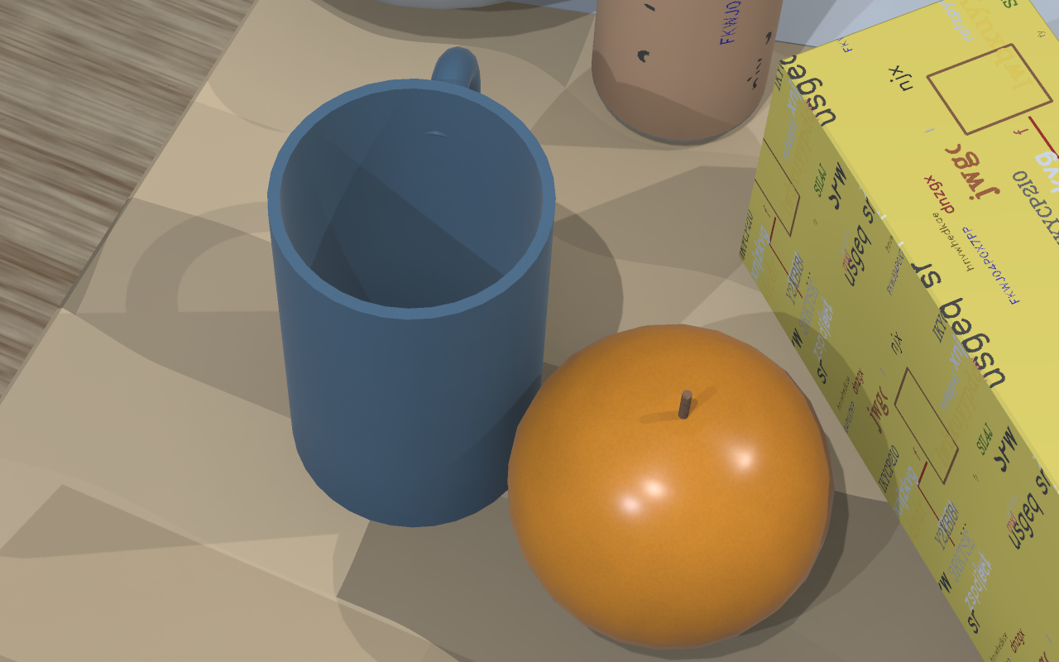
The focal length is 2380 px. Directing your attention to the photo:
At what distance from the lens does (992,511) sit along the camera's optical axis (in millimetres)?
587

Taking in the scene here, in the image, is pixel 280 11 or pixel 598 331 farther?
pixel 280 11

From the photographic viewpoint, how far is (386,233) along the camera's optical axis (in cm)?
63.4

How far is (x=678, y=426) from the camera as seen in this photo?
574 millimetres

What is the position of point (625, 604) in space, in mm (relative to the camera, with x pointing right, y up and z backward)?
(23, -67, -580)

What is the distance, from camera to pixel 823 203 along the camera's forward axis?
2.018 feet

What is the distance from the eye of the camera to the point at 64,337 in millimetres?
668

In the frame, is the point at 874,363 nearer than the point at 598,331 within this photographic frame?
Yes

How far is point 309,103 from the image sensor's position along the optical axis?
0.71 m

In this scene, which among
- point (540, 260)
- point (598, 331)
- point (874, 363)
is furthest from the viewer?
point (598, 331)

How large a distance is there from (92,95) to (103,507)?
1.11 meters

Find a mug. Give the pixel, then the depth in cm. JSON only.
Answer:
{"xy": [411, 239], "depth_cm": 63.9}

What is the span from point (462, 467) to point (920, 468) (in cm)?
11.9

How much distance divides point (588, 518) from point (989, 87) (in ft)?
0.50

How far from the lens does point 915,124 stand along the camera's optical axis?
0.60 meters

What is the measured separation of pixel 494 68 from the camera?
721 millimetres

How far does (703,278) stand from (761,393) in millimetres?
106

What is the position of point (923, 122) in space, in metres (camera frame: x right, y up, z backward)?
(0.099, 0.053, -0.599)
